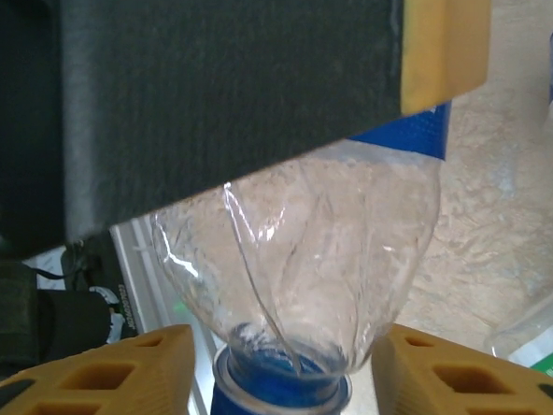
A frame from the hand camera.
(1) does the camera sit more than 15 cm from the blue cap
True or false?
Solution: False.
